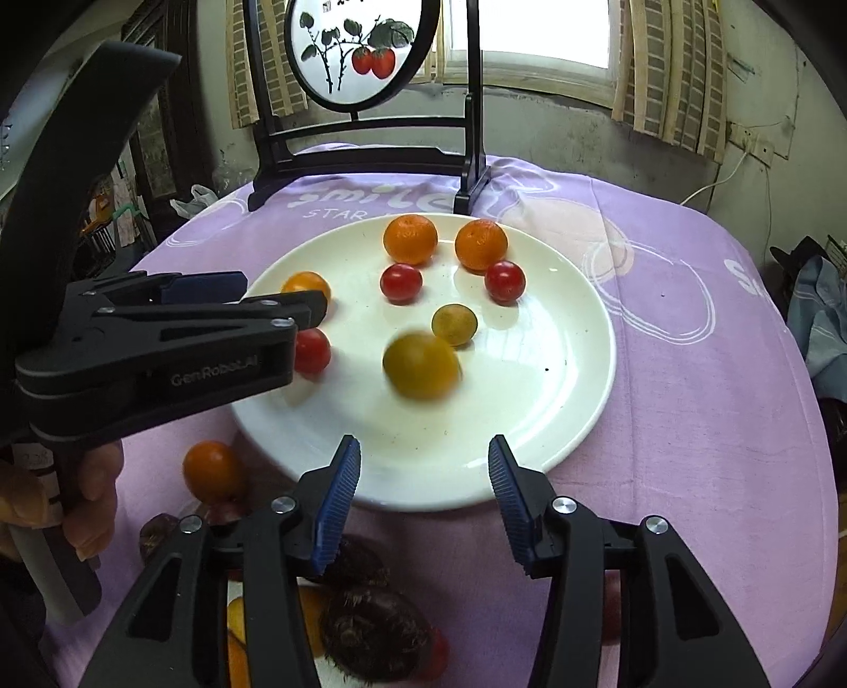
Confirm or deny: the greenish citrus at (421, 364) is wider than 28 millimeters. (yes/no)
yes
Say the depth of the greenish citrus at (421, 364). [mm] Tell me briefly.
Looks like 174 millimeters.
